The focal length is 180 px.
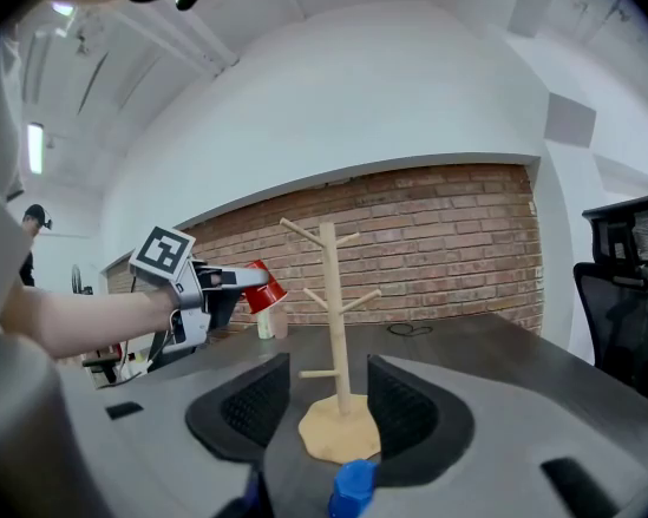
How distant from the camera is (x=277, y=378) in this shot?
0.087 m

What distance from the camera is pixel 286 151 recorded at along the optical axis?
76.5 cm

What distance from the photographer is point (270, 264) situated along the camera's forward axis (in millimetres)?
933

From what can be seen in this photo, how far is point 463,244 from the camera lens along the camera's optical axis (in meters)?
0.657

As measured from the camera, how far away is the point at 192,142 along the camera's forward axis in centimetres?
101.6

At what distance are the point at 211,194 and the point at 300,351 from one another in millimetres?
967

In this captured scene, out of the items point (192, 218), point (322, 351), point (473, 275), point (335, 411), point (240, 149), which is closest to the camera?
point (335, 411)

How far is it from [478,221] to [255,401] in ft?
3.101

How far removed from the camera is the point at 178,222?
1017 millimetres

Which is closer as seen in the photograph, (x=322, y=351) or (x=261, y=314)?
(x=322, y=351)

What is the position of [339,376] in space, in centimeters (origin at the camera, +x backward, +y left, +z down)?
(-23.5, -2.3, 17.7)

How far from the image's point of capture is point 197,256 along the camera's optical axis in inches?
44.50

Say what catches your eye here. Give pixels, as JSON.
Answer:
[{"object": "blue cup", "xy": [352, 492]}]

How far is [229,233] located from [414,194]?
1049mm

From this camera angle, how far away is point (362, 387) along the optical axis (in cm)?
33.9

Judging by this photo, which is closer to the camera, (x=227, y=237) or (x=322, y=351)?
(x=322, y=351)

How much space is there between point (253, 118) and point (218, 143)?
273 millimetres

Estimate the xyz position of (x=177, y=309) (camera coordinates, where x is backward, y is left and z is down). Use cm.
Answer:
(-18.6, 18.9, 6.4)
